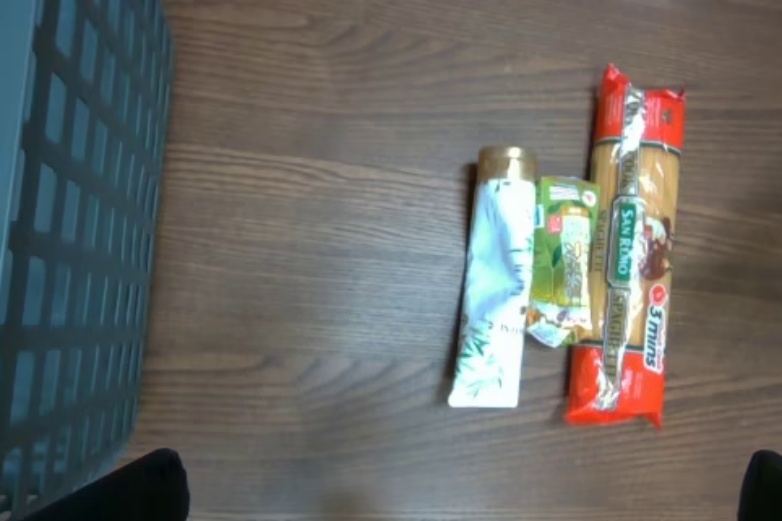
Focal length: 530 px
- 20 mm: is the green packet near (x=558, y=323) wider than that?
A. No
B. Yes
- B
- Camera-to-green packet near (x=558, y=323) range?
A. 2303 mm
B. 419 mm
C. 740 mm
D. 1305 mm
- B
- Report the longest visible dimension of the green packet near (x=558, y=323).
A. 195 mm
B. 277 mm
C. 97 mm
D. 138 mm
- D
